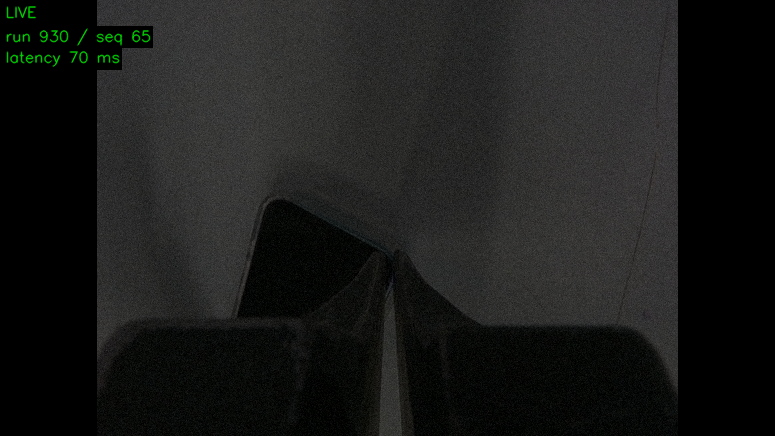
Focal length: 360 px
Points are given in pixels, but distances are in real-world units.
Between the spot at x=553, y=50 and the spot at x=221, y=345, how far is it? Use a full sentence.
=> The 3D distance between the spot at x=221, y=345 and the spot at x=553, y=50 comes to 0.138 meters.
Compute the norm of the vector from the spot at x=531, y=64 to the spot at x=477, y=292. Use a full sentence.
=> The Euclidean distance from the spot at x=531, y=64 to the spot at x=477, y=292 measures 0.094 meters.
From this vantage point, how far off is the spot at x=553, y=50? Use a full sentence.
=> The image puts the spot at x=553, y=50 at a depth of 0.124 meters.
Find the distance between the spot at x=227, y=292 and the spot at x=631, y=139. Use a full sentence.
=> Measured point to point, the spot at x=227, y=292 and the spot at x=631, y=139 are 0.213 meters apart.
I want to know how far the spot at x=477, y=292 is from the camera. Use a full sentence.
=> In this image, the depth of the spot at x=477, y=292 is roughly 0.155 meters.
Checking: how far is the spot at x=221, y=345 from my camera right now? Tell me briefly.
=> The spot at x=221, y=345 is at a depth of 0.033 meters.
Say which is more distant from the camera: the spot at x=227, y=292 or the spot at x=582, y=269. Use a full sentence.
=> Between the spot at x=227, y=292 and the spot at x=582, y=269, the object deeper in the scene is the spot at x=227, y=292.
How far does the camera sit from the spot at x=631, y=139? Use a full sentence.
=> From where the picture was taken, the spot at x=631, y=139 is about 0.122 meters away.
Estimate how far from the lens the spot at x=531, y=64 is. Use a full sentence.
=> Along the camera's viewing axis, the spot at x=531, y=64 is 0.128 meters out.
